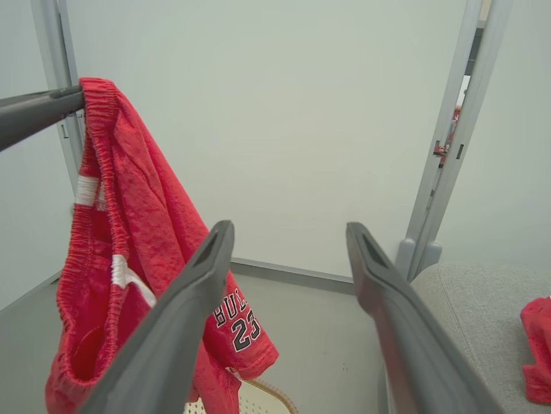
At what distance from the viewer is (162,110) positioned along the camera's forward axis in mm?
757

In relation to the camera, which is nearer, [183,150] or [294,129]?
[294,129]

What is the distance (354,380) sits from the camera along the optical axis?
0.62 m

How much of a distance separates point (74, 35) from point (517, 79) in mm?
1062

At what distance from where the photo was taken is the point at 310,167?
73.0 cm

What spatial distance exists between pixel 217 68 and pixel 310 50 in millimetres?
227

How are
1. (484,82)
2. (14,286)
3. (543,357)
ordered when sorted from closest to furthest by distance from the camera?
(543,357)
(484,82)
(14,286)

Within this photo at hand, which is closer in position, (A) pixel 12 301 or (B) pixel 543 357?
(B) pixel 543 357

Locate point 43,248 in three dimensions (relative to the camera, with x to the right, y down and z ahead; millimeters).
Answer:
(-598, 106, 715)

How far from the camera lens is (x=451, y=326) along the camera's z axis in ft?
1.19

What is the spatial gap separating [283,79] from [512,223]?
0.66 m

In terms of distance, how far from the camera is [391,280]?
0.08 metres

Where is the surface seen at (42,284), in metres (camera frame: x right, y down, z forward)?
(-0.610, 0.203, 0.726)

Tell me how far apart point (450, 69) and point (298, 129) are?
1.154 feet

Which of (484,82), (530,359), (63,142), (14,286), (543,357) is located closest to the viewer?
(543,357)

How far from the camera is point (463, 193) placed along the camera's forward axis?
0.67m

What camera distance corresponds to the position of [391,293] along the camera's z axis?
2.96 inches

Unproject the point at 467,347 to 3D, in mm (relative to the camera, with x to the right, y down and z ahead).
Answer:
(228, 166, 325)

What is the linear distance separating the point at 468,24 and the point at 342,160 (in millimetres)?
373

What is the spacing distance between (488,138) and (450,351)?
732mm

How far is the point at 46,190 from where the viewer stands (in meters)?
0.70

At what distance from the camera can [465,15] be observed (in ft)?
1.78
